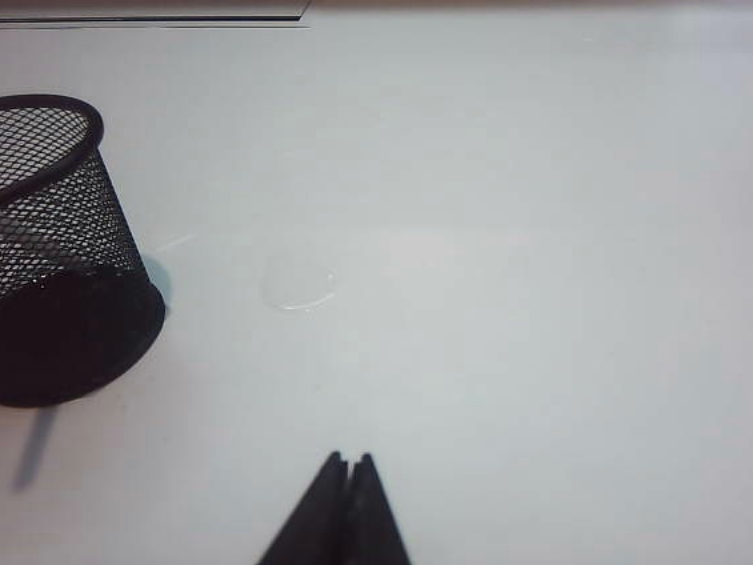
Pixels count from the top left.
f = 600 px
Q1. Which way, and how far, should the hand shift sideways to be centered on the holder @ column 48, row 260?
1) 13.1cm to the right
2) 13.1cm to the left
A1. 2)

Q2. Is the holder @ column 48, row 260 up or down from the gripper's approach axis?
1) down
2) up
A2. 1)

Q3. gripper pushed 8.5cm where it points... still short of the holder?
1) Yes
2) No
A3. 1)

